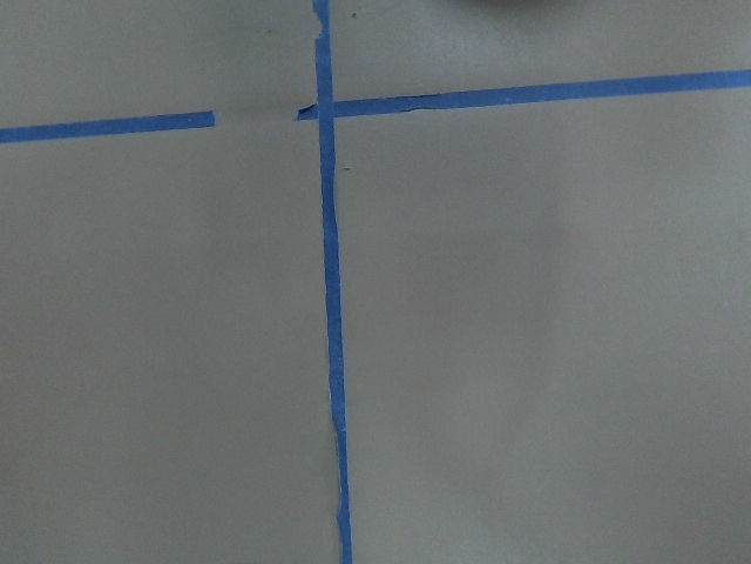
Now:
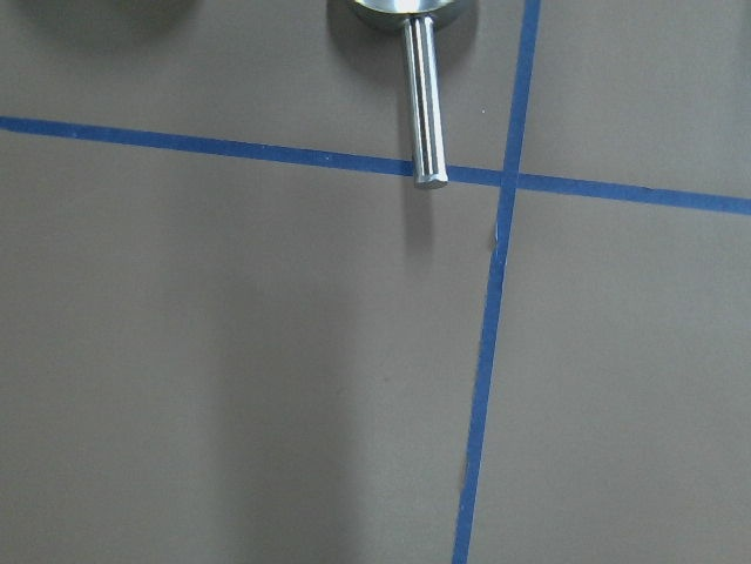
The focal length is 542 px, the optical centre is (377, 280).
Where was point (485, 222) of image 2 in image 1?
out of view
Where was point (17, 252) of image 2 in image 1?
[458, 238]
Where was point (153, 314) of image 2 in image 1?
[624, 279]
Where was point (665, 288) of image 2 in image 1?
out of view
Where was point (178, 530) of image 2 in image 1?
[688, 514]
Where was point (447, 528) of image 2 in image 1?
out of view
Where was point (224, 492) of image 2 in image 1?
[736, 463]
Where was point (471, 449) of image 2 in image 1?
out of view
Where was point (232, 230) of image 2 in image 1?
[702, 171]
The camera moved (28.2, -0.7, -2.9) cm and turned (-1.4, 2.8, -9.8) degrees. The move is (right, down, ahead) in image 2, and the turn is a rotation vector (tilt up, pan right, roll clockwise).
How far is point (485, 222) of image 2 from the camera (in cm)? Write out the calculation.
In image 1: out of view, so can't triangulate
Estimated depth ≈ 35.1 cm
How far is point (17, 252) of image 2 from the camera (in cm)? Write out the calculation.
In image 1: (458, 238)
Lens distortion: small
Without the rotation = (458, 238) rotated by (1.4, -2.8, 9.8) degrees = (438, 237)
Disparity in x = 438 - 17 = 421 px
Pixels from centre = 438 - 377 = 61 px
Depth = (focal length * move right - pixels from centre * move ahead) / disparity = (542 * 28.2 - 61 * (-2.9)) / 421 = (15284.4 - (-176.9)) / 421 = 15461.3 / 421 = 36.7 cm
